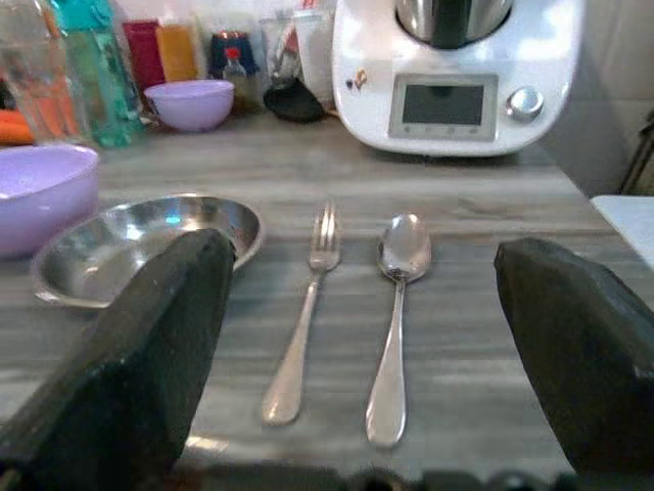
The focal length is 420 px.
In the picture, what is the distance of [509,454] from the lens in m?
0.18

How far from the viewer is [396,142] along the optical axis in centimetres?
48.8

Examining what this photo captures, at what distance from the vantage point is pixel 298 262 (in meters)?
0.32

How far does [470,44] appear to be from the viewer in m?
0.50

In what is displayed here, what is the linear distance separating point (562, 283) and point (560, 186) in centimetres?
40.7

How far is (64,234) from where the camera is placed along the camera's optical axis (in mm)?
306

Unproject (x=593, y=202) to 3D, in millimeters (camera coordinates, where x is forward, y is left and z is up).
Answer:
(410, -266, 38)

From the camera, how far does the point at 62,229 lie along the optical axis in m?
0.33

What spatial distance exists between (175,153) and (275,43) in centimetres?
29.1

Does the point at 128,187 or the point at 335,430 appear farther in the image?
the point at 128,187

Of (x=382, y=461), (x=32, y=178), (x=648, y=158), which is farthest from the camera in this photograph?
(x=648, y=158)

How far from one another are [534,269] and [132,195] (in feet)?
1.44

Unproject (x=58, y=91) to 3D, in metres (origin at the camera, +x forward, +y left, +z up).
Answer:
(0.512, 0.330, 0.184)

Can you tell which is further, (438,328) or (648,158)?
(648,158)

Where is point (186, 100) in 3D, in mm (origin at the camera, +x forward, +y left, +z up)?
(617, 207, 207)

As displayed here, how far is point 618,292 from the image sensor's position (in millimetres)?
70

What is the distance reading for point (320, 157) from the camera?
0.54 m

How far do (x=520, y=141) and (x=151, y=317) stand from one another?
1.560 ft

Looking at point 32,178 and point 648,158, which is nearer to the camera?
point 32,178

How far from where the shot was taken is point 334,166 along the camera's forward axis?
50.2cm

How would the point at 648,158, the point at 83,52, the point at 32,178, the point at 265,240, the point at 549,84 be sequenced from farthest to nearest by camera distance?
the point at 648,158
the point at 83,52
the point at 549,84
the point at 32,178
the point at 265,240

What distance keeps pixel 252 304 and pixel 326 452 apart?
11.6 cm

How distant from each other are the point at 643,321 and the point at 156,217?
33.8 cm
